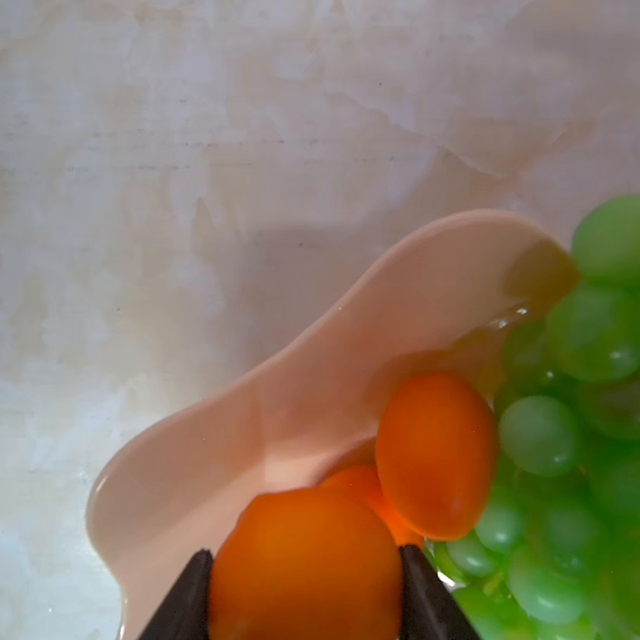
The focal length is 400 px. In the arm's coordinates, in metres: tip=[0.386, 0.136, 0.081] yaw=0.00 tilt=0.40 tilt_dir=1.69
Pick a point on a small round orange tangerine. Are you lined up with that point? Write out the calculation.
Small round orange tangerine: at (305, 594)
Where the gripper would land: (311, 575)
Offset right in the picture ≈ 0.000 m
Offset up in the picture ≈ 0.009 m, ignoring height (the point only appears below the landing spot because of the viewpoint)
Picture right, in the arm's axes = (cos(yaw), sin(yaw)) = (cos(0.00), sin(0.00)) = (1.000, 0.000)
Picture up, in the arm's axes = (-sin(yaw), cos(yaw)) = (0.000, 1.000)
Move = offset right × picture right + offset up × picture up = 0.000 × (1.000, 0.000) + 0.009 × (0.000, 1.000) = (0.000, 0.009) m
Target = tip + move = (0.386, 0.136) + (0.000, 0.009) = (0.386, 0.145) m
Length of the move = √(0.000² + 0.009²) = 0.009 m
Lined up (within 0.02 m)? 0.009 < 0.02, so yes
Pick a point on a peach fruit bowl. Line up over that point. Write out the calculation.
Peach fruit bowl: at (177, 510)
Where the gripper would land: (311, 575)
Offset right in the picture ≈ -0.042 m
Offset up in the picture ≈ 0.002 m
Picture right, in the arm's axes = (cos(yaw), sin(yaw)) = (cos(0.00), sin(0.00)) = (1.000, 0.000)
Picture up, in the arm's axes = (-sin(yaw), cos(yaw)) = (0.000, 1.000)
Move = offset right × picture right + offset up × picture up = -0.042 × (1.000, 0.000) + 0.002 × (0.000, 1.000) = (-0.042, 0.002) m
Target = tip + move = (0.386, 0.136) + (-0.042, 0.002) = (0.344, 0.138) m
Length of the move = √((-0.042)² + 0.002²) = 0.042 m
Lined up before the move (within 0.02 m)? 0.042 ≥ 0.02, so no
